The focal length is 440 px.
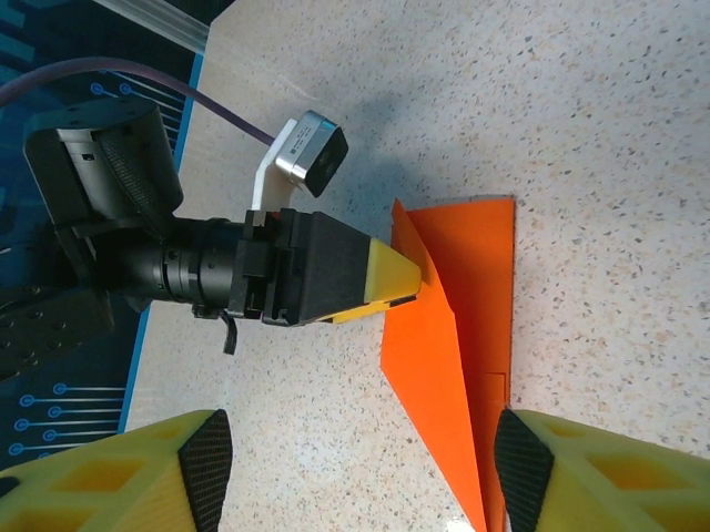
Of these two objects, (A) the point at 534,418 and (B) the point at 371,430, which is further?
(B) the point at 371,430

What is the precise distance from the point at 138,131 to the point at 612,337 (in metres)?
0.258

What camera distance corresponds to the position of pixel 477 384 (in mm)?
246

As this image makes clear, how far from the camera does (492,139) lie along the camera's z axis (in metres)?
0.272

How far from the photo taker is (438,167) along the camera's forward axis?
0.985ft

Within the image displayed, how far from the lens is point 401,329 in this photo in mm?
292

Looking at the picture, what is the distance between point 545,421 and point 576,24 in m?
0.250

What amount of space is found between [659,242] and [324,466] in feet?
0.874

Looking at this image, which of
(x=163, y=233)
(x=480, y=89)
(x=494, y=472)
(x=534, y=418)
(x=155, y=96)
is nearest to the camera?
(x=534, y=418)

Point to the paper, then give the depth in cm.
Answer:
(427,366), 26.9 cm

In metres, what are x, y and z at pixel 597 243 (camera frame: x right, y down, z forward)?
(0.120, -0.014, 0.215)

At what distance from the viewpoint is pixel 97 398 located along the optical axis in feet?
2.383

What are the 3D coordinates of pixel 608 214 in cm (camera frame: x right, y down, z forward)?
(12.4, -2.8, 21.3)

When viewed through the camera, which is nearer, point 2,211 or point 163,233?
point 163,233

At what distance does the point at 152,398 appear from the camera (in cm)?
61.8

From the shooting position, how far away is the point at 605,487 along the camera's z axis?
2.38 inches

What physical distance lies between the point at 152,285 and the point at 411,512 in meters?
0.211

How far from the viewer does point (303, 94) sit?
457 millimetres
